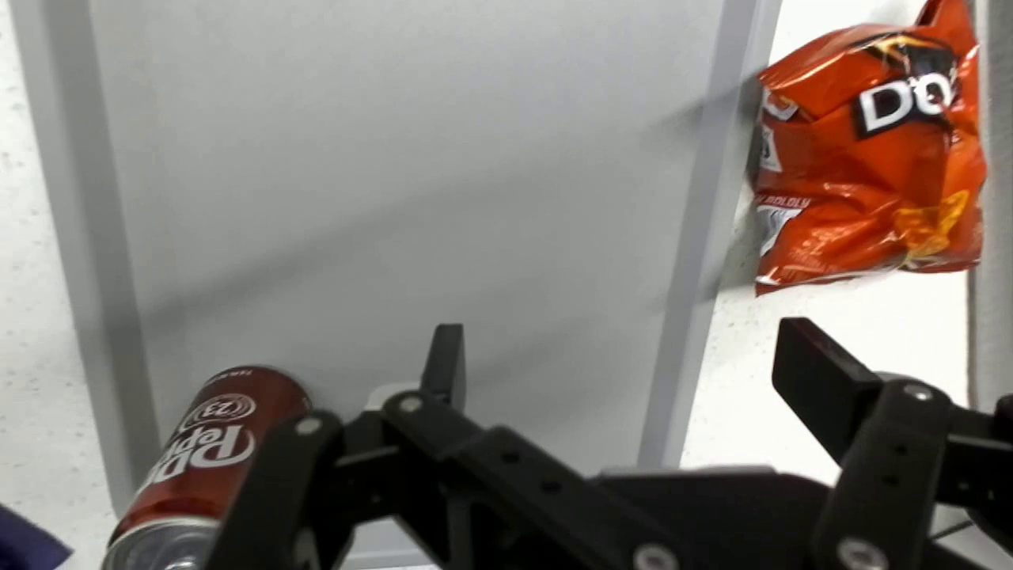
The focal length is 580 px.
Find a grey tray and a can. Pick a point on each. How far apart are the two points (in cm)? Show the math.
Grey tray: pixel (357, 171), depth ≈ 26.6 cm
Can: pixel (251, 397), depth ≈ 26.4 cm
Difference in the image plane ≈ 11.4 cm
Depth difference = 26.6 − 26.4 = 0.2 cm
Straight-line distance = √(difference in the image plane² + depth difference²) = √(11.4² + 0.2²) = 11.4 cm
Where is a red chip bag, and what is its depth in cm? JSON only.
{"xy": [870, 179], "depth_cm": 25.3}
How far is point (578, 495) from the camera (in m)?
0.080
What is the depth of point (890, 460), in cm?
8.7
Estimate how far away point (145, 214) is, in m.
0.257
